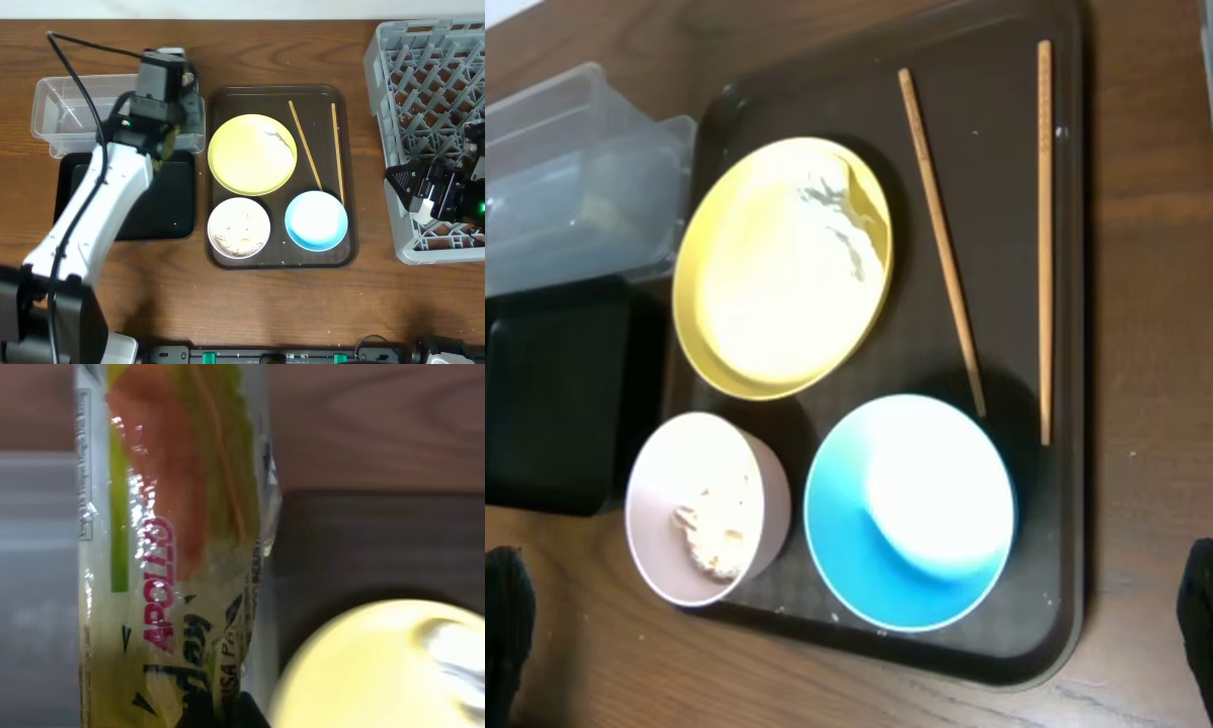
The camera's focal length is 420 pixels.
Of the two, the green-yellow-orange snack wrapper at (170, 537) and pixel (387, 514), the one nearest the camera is the green-yellow-orange snack wrapper at (170, 537).
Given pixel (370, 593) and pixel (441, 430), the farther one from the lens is pixel (441, 430).
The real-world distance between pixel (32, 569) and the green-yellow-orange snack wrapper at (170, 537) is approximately 20.5 centimeters.
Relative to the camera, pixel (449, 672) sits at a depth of 27.1 centimeters.
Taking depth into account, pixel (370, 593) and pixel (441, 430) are 15.0 centimeters apart.
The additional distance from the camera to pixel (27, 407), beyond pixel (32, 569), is 4.8 centimeters.
